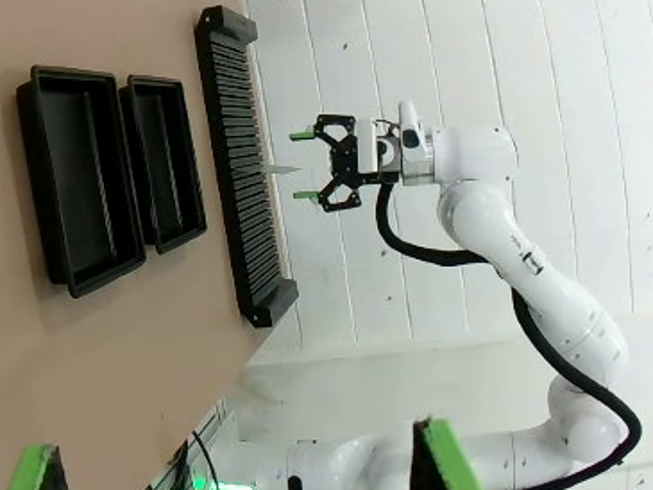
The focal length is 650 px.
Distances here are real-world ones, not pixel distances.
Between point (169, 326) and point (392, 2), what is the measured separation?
5.299ft

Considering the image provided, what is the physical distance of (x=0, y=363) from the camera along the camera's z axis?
1.397ft

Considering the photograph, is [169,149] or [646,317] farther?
[646,317]

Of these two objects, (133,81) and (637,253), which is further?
(637,253)

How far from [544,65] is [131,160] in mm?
1681

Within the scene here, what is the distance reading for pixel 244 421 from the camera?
2.25 m

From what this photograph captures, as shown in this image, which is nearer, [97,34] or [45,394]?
[45,394]

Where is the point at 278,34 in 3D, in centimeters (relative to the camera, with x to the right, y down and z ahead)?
(-15.2, -70.0, 207.9)

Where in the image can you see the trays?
(72, 176)

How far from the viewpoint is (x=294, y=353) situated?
2.24 metres

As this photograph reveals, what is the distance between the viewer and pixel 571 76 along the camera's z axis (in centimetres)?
195.4

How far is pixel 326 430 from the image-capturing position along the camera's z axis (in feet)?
7.20

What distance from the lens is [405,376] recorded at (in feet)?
6.94

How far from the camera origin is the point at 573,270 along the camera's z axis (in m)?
2.05

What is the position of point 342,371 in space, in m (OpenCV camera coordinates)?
(0.058, 0.424, 2.156)

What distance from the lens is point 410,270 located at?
212.4 cm

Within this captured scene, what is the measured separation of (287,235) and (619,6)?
4.478ft

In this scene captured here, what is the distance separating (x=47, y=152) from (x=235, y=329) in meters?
0.49
